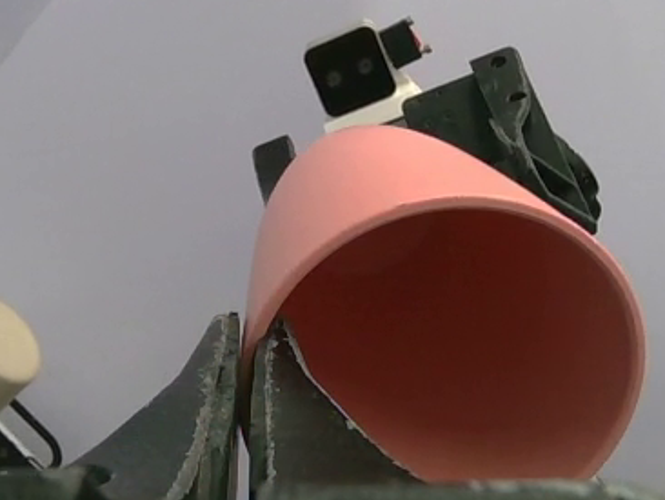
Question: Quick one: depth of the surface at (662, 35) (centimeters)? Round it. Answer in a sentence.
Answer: I'd estimate 80 cm.

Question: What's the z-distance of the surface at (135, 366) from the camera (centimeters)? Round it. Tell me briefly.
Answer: Approximately 92 cm.

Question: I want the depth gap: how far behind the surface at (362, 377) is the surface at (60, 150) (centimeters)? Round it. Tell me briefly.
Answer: 74 cm.

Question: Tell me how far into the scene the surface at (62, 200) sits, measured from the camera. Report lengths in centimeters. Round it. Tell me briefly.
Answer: Around 93 cm.

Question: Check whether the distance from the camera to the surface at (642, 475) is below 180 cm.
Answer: yes

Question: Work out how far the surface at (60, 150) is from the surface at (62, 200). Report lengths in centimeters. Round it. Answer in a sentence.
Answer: The distance is about 7 cm.

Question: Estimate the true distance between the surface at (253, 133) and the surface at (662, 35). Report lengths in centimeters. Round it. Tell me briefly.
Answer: About 49 cm, straight-line.

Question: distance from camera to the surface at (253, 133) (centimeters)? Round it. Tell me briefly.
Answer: 88 cm from the camera.

